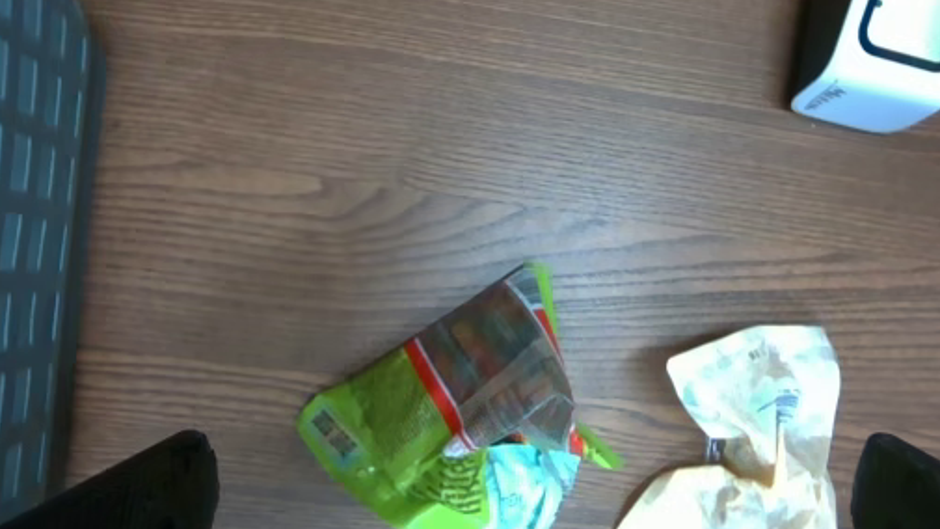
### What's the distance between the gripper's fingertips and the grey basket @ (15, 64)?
Approx. 31.6 centimetres.

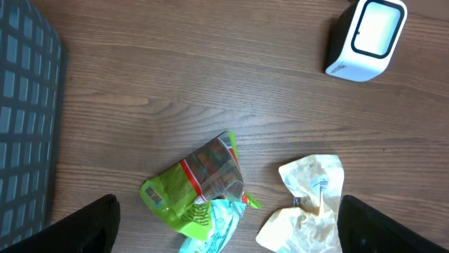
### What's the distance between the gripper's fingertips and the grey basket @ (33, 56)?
Approx. 31.6 centimetres.

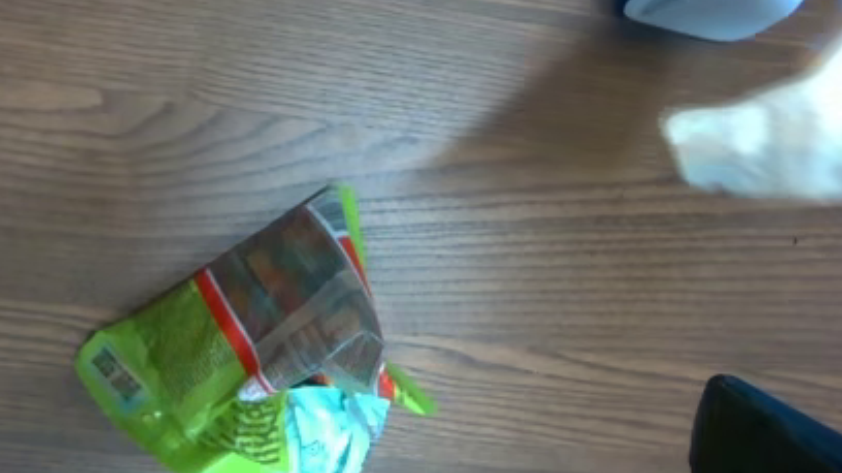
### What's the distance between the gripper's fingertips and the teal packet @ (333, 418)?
Approx. 26.2 centimetres.

